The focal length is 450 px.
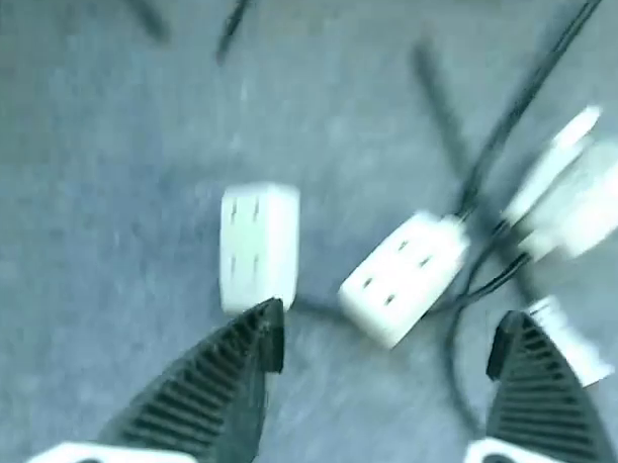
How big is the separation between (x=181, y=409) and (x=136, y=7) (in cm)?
20.5

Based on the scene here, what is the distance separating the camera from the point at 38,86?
22.1 centimetres

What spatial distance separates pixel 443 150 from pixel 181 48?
133mm

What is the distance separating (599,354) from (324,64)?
178 mm

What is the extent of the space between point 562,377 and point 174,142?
0.597ft

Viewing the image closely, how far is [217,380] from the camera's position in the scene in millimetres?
96

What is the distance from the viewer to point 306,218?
0.207 meters

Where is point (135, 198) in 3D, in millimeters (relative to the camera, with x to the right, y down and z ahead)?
(-80, -15, 212)

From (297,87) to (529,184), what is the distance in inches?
4.47

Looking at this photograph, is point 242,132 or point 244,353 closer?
point 244,353

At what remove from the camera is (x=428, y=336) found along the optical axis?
0.198m

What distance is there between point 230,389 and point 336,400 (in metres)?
0.112

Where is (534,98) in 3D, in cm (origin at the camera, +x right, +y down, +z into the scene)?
(10.4, -6.2, 20.9)

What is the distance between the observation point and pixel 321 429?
194mm

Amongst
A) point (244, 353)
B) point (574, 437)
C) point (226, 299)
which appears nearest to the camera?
point (574, 437)

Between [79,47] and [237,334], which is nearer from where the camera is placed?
[237,334]

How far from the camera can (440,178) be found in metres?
0.207

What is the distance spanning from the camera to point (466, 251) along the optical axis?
0.202 m

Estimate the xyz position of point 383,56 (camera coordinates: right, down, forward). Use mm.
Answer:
(35, -83, 215)

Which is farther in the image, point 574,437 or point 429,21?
point 429,21

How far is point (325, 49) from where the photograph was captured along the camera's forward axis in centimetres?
21.7

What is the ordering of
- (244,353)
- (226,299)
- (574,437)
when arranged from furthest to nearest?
(226,299) → (244,353) → (574,437)

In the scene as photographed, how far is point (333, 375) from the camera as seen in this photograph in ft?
0.648
